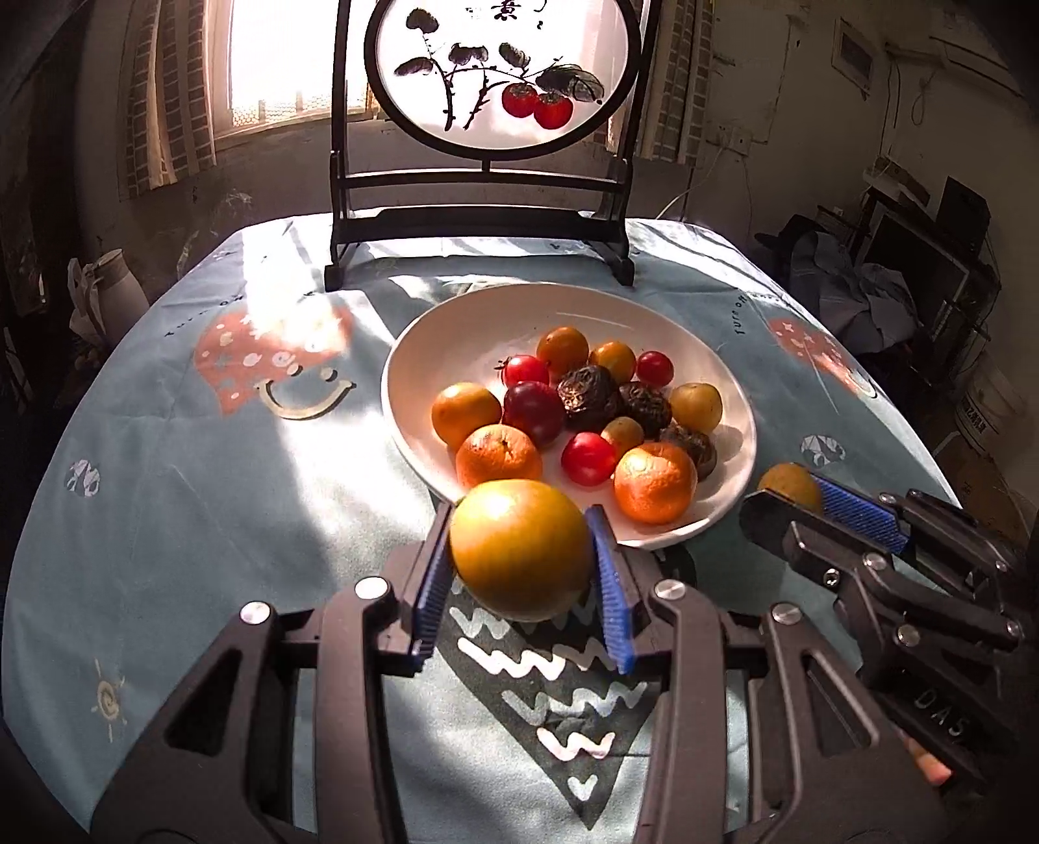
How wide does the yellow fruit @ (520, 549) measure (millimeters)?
38
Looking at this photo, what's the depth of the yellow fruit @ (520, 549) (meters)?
0.092
